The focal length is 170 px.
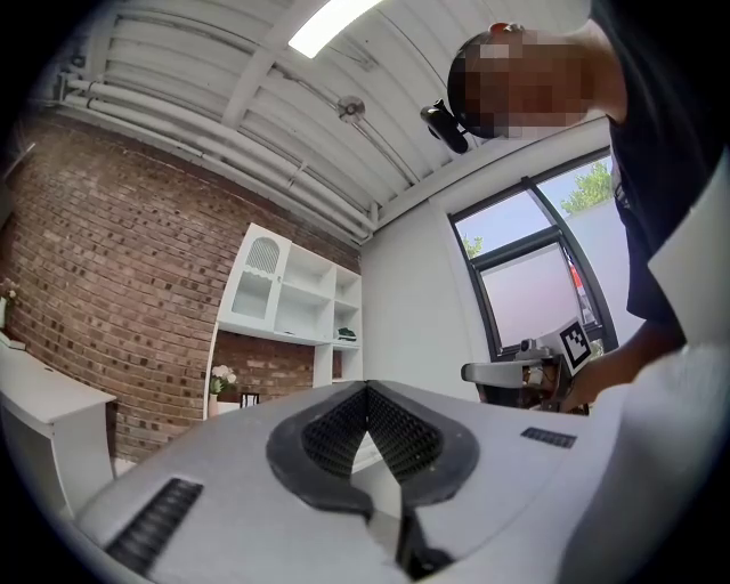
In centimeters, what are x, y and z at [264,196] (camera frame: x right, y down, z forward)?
(-106.2, -98.7, 149.4)

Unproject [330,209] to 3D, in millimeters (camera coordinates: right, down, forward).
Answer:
(-384, -867, 1679)

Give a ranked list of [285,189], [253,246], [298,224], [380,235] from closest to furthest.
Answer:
1. [253,246]
2. [285,189]
3. [298,224]
4. [380,235]

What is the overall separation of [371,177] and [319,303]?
5.058 ft

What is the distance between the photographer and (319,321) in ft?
4.46

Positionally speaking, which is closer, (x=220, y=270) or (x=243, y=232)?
(x=220, y=270)

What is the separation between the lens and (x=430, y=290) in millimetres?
1463

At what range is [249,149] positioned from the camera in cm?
100.5

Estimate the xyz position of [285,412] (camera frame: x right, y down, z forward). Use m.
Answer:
(-0.035, 0.052, 0.061)

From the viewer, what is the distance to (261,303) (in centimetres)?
97.2

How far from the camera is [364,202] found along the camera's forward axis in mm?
2075

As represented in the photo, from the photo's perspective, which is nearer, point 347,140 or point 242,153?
point 242,153

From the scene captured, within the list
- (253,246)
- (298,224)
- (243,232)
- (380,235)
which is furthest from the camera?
(380,235)

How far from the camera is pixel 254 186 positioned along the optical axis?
137.3 centimetres

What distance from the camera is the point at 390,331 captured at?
159.9 cm

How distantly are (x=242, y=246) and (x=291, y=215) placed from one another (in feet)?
3.19

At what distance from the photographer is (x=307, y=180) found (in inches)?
53.56

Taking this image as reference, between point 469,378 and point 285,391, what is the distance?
134.8cm

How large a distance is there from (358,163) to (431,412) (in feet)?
7.00

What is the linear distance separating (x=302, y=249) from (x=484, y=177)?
75.22 inches

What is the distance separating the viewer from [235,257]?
1159 mm

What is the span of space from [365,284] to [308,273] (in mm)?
740
